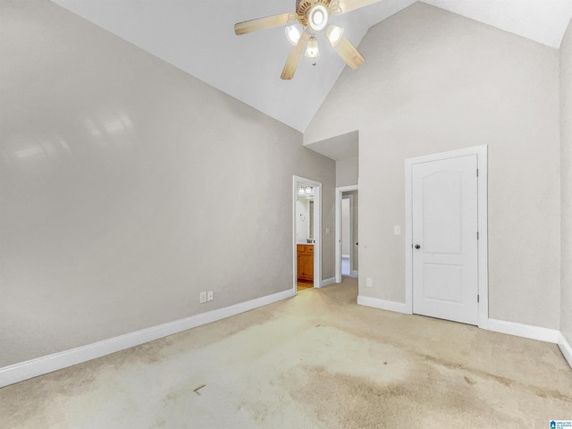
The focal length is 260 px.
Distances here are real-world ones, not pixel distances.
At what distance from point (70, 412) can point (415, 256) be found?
374 centimetres

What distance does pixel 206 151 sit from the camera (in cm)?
329

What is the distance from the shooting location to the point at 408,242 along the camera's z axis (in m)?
3.62

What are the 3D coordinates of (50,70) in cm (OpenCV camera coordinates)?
(-197, -121, 219)

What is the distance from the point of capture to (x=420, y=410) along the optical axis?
168cm

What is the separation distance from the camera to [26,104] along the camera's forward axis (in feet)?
6.84

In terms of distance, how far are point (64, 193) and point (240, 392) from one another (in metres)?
2.17

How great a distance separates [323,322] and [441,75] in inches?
138

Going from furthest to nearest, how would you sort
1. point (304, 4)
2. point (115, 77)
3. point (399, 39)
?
point (399, 39)
point (115, 77)
point (304, 4)

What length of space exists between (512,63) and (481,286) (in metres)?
2.55

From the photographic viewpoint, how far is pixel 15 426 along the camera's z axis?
155 cm

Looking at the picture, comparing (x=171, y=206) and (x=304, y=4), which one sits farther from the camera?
(x=171, y=206)

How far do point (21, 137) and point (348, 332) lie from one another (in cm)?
350

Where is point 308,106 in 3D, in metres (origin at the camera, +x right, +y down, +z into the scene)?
(0.39, -1.83, 4.45)

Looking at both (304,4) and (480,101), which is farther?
(480,101)

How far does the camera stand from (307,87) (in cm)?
412

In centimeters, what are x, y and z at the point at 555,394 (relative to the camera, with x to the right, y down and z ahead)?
(188, 126, 183)

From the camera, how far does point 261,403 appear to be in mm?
1748

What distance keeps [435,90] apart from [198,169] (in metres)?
3.22

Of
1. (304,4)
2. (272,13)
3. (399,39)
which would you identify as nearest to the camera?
(304,4)

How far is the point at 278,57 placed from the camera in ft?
11.5

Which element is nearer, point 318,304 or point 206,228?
point 206,228

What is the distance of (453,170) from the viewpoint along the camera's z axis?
10.8 ft
